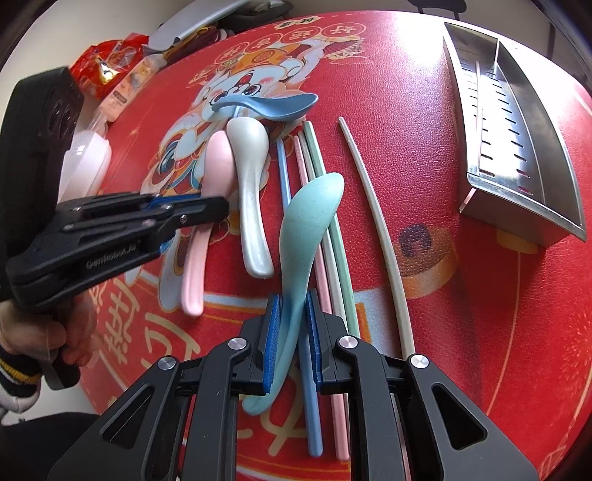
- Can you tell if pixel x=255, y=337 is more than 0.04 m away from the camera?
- yes
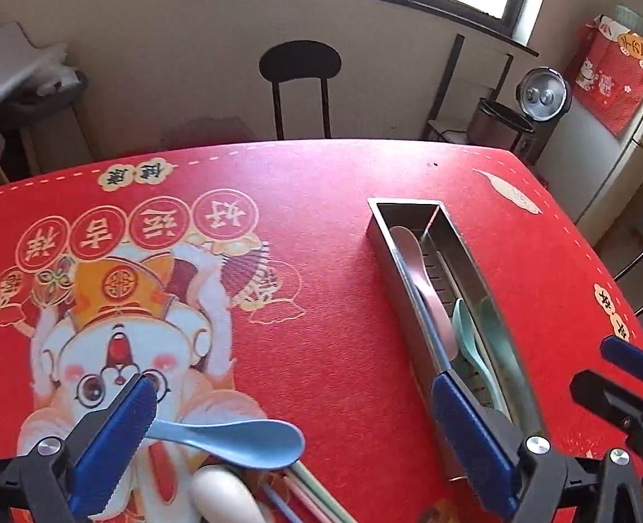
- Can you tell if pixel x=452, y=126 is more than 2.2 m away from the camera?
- no
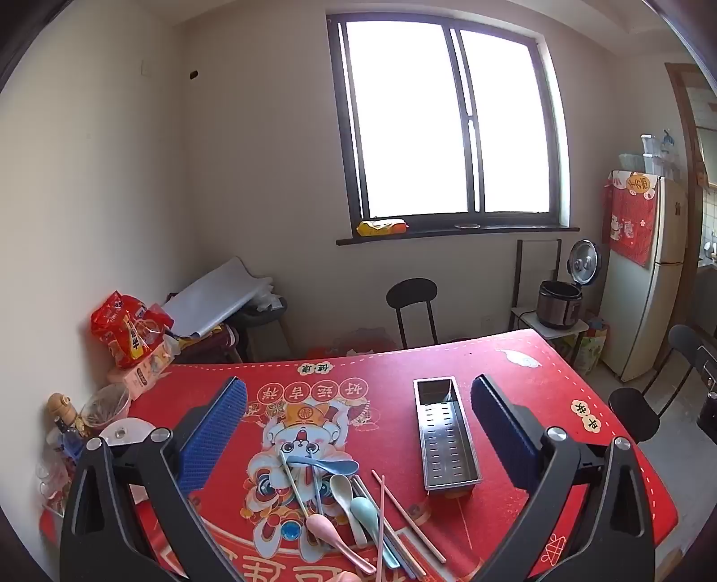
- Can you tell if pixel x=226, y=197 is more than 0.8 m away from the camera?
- yes
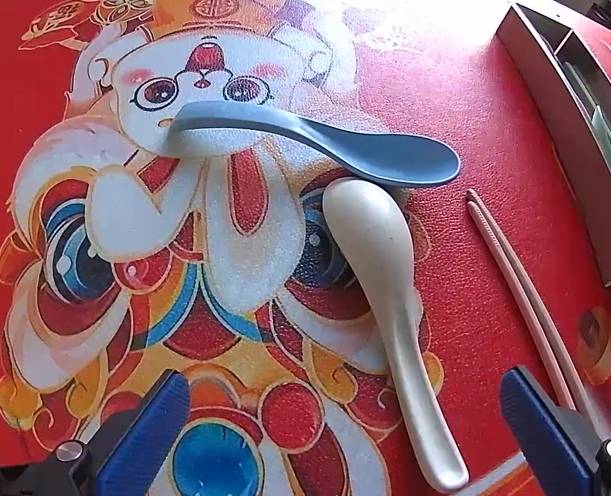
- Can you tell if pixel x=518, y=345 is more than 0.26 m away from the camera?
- no
